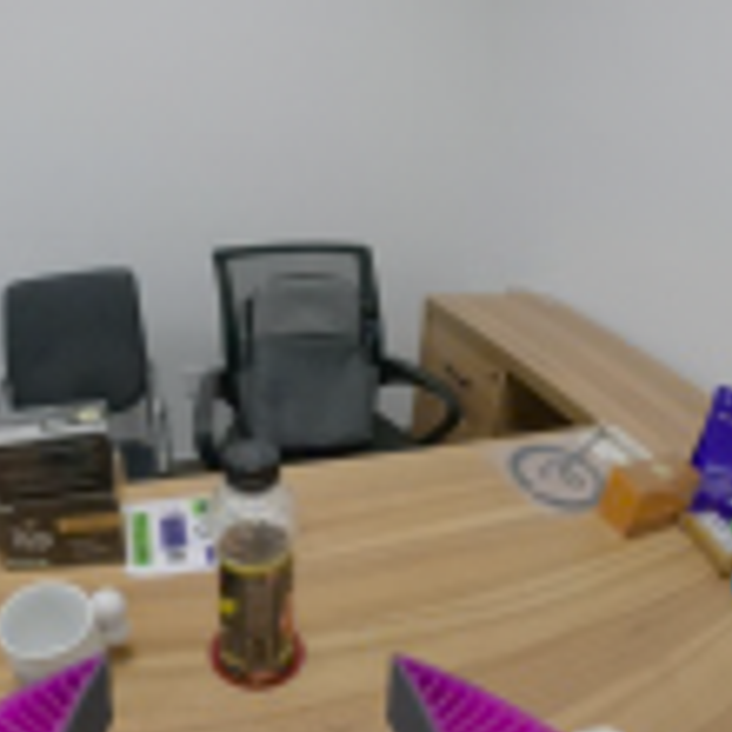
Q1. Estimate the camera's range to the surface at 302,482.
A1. Depth: 769 millimetres.

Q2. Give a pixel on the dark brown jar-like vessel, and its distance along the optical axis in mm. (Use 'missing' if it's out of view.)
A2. 256,595, 419 millimetres

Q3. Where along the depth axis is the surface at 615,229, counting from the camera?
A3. Roughly 1538 millimetres.

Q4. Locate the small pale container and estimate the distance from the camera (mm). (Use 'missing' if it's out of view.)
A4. 63,622, 433 millimetres

